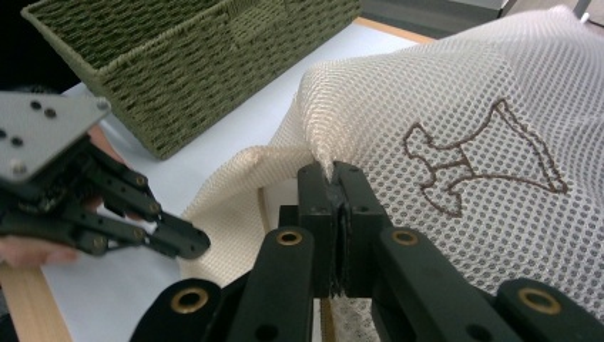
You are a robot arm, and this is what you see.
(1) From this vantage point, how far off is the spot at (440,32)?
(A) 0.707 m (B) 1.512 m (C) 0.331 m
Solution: B
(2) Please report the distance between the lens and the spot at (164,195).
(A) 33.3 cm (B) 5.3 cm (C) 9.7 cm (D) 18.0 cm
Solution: A
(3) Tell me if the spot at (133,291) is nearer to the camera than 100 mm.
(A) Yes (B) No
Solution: B
